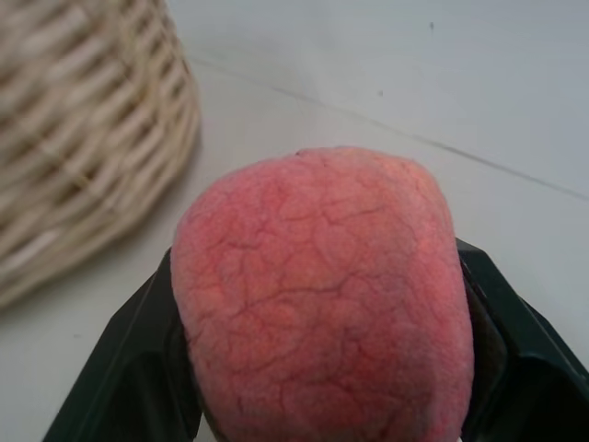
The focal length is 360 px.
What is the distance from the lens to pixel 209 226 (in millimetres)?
62

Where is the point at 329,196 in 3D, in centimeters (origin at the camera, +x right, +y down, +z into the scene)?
(0.7, -0.4, 6.0)

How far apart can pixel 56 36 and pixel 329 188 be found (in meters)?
0.087

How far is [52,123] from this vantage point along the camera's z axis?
0.325 feet

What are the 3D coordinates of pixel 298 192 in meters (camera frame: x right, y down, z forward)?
(0.002, -0.005, 0.061)

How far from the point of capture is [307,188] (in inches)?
2.42

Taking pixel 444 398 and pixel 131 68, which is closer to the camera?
pixel 444 398

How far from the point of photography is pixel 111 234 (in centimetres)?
12.9

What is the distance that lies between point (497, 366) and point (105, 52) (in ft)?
0.414

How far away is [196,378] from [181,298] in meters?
0.013

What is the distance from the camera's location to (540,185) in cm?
15.2

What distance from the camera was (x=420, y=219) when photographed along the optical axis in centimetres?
6.1

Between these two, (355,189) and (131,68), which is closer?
(355,189)

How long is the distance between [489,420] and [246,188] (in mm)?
58

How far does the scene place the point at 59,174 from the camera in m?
0.105

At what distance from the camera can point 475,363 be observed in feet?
0.207

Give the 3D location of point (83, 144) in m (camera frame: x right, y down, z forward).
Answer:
(-0.061, -0.023, 0.108)

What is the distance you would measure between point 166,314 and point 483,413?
57mm

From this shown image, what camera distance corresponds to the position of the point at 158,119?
13.4 cm

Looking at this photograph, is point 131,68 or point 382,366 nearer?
point 382,366

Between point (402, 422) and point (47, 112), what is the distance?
0.110 meters
